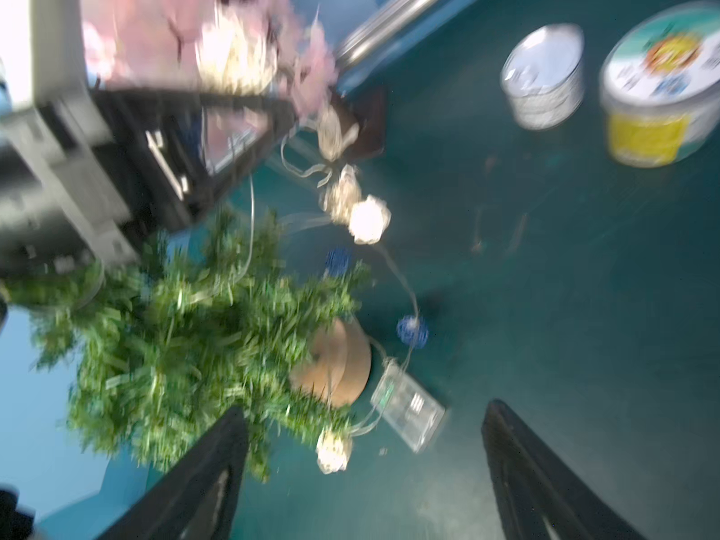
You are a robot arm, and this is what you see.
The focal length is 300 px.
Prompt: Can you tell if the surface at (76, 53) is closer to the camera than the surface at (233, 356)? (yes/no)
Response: yes

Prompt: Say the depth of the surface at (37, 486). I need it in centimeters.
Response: It's 61.7 centimetres away.

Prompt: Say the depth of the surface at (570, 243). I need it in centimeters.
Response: It's roughly 31.3 centimetres from the lens.

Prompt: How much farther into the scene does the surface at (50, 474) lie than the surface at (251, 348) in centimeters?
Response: 38.5 centimetres more distance.

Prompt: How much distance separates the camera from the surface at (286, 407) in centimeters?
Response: 25.1 centimetres from the camera.

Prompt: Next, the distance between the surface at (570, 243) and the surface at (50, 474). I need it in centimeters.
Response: That's roughly 99.8 centimetres.

